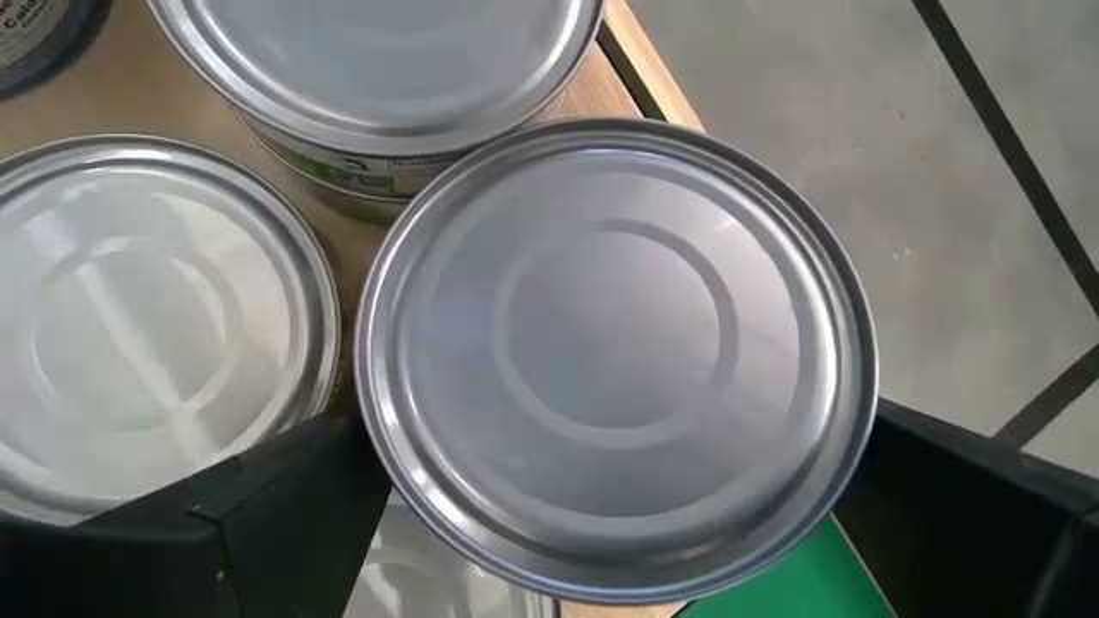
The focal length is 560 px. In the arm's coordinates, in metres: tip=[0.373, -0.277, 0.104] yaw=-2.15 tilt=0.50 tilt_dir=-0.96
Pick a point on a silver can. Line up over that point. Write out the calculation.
Silver can: pixel (612, 351)
Where the gripper would land: (609, 404)
Offset right in the picture ≈ -0.004 m
Offset up in the picture ≈ 0.010 m
Picture right, in the arm's axes = (cos(yaw), sin(yaw)) = (cos(-2.15), sin(-2.15)) = (-0.547, -0.837)
Picture up, in the arm's axes = (-sin(yaw), cos(yaw)) = (0.837, -0.547)
Move = offset right · picture right + offset up · picture up = -0.004 · (-0.547, -0.837) + 0.010 · (0.837, -0.547) = (0.011, -0.002) m
New position = tip + move = (0.373, -0.277) + (0.011, -0.002) = (0.384, -0.279) m
Distance to move = √(0.011² + (-0.002)²) = 0.011 m
Lined up before the move (within 0.02 m)? 0.011 < 0.02, so yes
